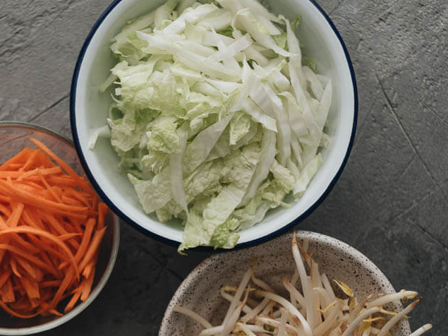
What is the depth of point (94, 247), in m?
1.000
